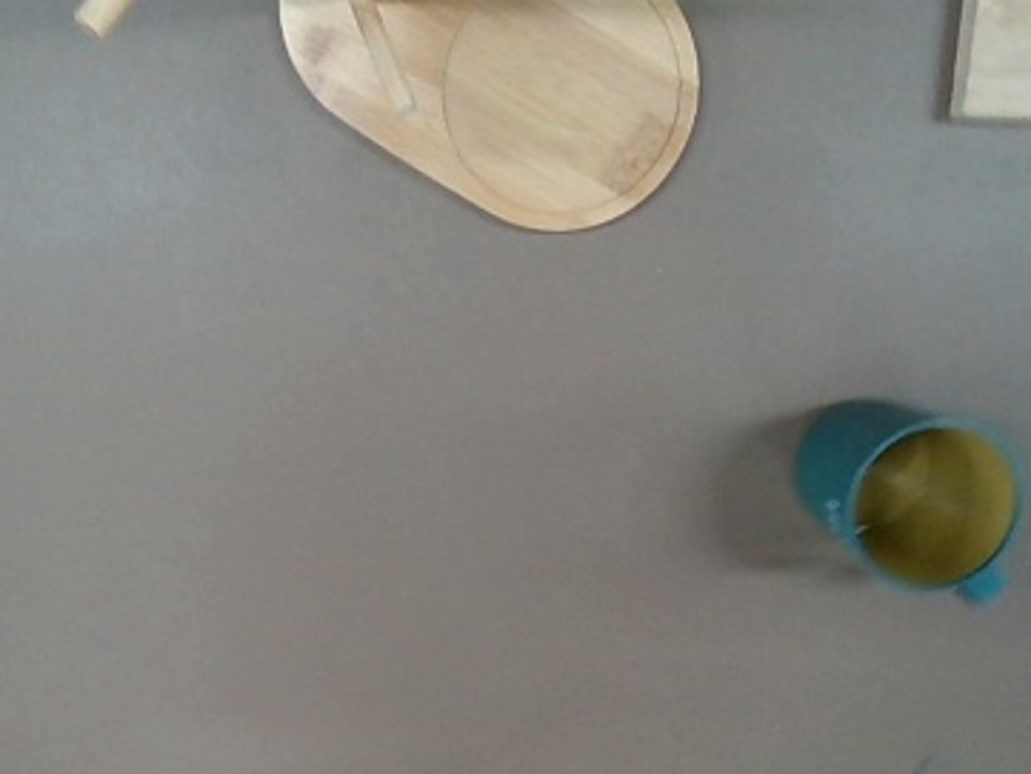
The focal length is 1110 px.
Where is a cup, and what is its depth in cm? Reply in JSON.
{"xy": [915, 486], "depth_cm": 59.1}
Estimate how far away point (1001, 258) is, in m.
0.577
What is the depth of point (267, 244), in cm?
58.5
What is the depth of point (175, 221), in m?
0.584
